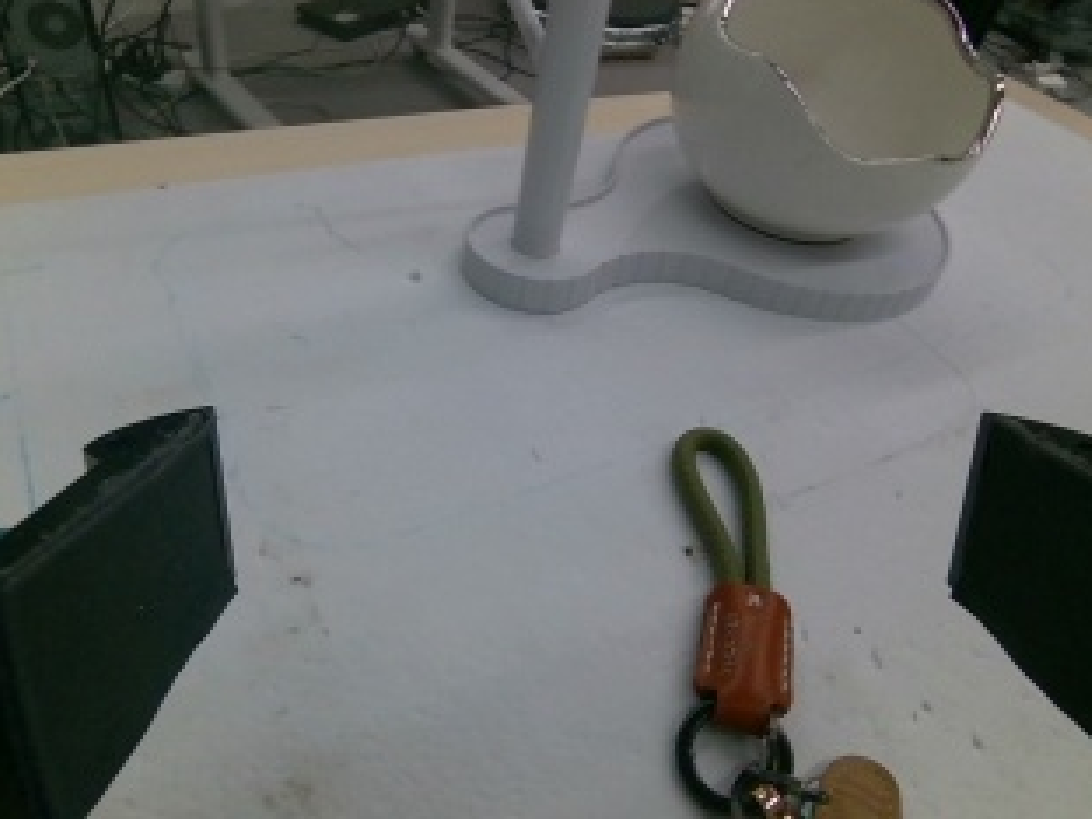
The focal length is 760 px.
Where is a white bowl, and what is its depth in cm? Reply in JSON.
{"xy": [838, 92], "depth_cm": 37.0}
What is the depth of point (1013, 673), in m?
0.218
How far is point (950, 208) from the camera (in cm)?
42.5
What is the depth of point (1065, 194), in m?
0.460
